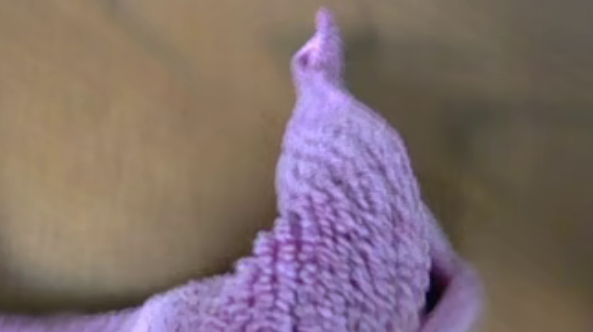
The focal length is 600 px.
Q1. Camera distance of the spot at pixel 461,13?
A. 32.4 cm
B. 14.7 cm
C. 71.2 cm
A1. A

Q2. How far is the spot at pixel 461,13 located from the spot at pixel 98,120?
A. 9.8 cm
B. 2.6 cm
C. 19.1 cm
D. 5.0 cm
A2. C

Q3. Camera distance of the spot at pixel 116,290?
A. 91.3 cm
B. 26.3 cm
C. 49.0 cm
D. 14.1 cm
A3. B

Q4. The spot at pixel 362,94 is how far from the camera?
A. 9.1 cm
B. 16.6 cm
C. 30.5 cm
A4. C

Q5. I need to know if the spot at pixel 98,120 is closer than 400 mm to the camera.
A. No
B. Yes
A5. B

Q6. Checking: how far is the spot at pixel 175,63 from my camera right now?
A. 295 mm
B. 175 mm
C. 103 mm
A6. A

